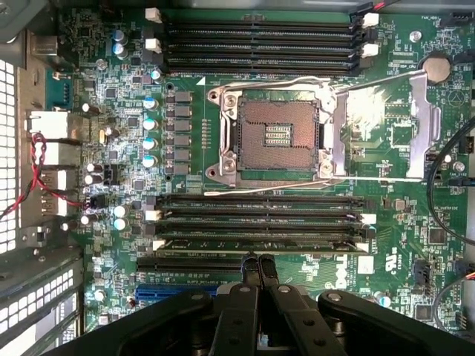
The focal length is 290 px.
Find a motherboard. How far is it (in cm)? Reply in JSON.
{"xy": [415, 238], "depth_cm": 21.6}
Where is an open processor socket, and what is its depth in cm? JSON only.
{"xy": [278, 137], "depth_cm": 21.1}
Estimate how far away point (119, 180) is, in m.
0.214
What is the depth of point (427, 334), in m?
0.078
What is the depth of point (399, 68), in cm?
21.2
